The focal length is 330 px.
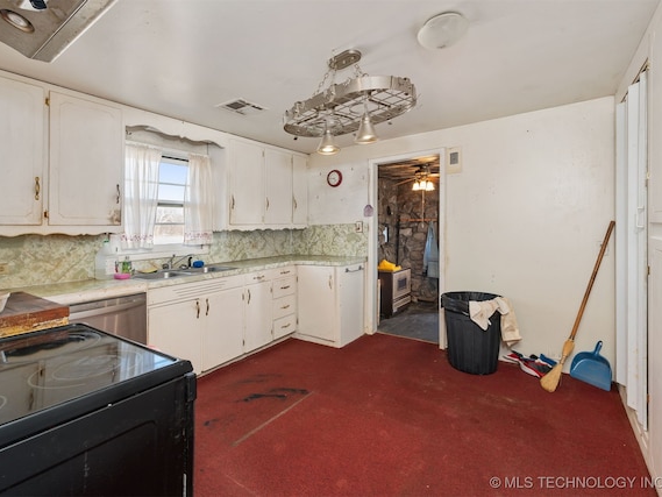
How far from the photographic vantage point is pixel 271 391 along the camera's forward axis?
8.62ft

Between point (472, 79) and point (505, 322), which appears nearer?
point (472, 79)

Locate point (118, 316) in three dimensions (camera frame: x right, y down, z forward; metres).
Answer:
(-1.47, 0.47, 2.31)

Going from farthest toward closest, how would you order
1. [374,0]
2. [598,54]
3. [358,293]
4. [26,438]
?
1. [358,293]
2. [598,54]
3. [374,0]
4. [26,438]

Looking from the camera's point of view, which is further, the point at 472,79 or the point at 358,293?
the point at 358,293

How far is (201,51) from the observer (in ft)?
6.41

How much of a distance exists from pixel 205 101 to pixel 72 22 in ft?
5.56

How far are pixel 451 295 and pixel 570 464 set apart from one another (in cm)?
167

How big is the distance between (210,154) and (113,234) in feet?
4.23

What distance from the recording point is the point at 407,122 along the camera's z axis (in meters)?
3.26

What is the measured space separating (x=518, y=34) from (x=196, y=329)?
3026mm

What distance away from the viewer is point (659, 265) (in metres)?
1.53

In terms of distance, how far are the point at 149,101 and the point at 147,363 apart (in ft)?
8.13

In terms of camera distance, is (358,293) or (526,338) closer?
(526,338)

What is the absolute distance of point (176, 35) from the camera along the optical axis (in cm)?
179

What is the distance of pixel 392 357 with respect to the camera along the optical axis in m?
3.33

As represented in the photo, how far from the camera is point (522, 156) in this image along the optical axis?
306 cm

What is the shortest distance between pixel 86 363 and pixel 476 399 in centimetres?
249

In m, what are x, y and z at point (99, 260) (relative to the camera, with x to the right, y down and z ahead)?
(-1.91, 0.10, 2.75)

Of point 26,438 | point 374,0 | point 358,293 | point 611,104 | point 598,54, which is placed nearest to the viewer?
point 26,438

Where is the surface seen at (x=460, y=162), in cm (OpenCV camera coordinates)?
(131, -87, 338)

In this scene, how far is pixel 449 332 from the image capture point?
3023 mm

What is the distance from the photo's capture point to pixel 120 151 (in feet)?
8.62
